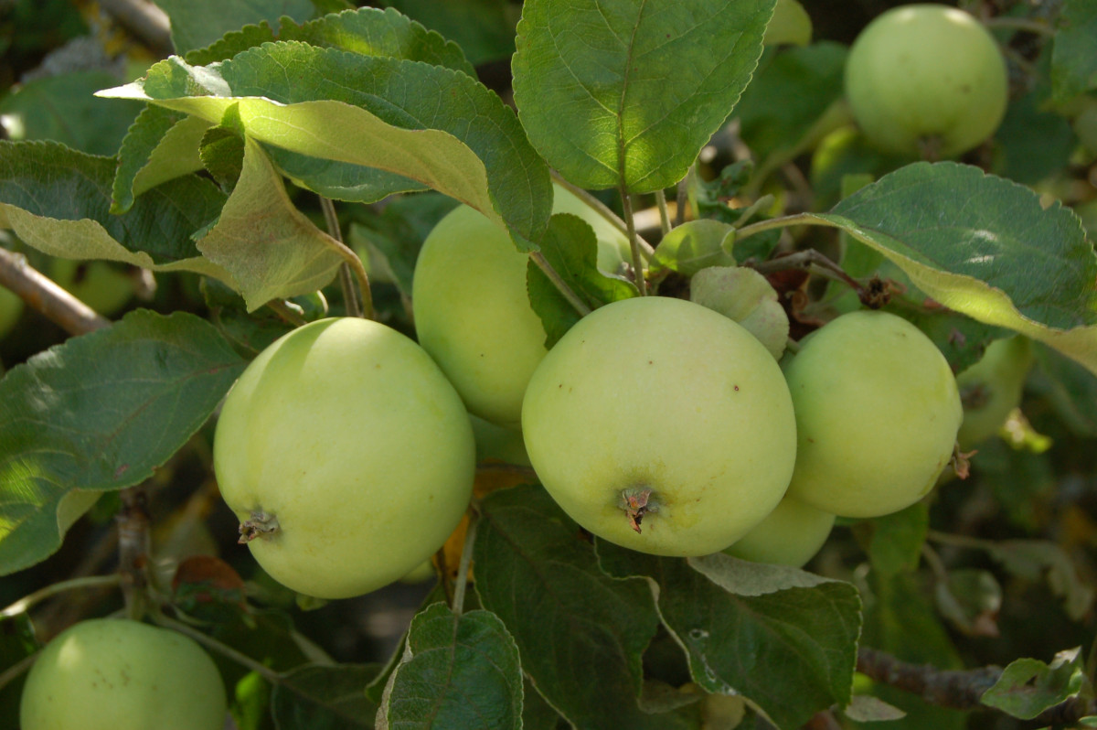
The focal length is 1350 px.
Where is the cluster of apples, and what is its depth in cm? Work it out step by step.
Pixel: (581, 423)
Edges: (219, 434), (960, 412)
Span in pixels = sqrt((960 - 219)**2 + (434 - 412)**2) = 741 px
Real span ~ 16.8 cm
Depth = focal length * real span / span in pixels = 1350 * 16.8 / 741 = 30.6 cm
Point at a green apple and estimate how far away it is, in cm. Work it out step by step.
Pixel: (344, 457)
Edges: (344, 317), (344, 596)
Span in pixels = 596 - 317 = 279 px
Real span ~ 6.3 cm
Depth = focal length * real span / span in pixels = 1350 * 6.3 / 279 = 30.5 cm
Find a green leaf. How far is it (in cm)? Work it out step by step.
Pixel: (371, 122)
Edges: (101, 92), (545, 171)
Span in pixels = sqrt((545 - 101)**2 + (171 - 92)**2) = 451 px
Real span ~ 9.9 cm
Depth = focal length * real span / span in pixels = 1350 * 9.9 / 451 = 29.6 cm
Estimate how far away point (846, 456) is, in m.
0.305
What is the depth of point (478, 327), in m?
0.327
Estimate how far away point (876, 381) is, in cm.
30.6
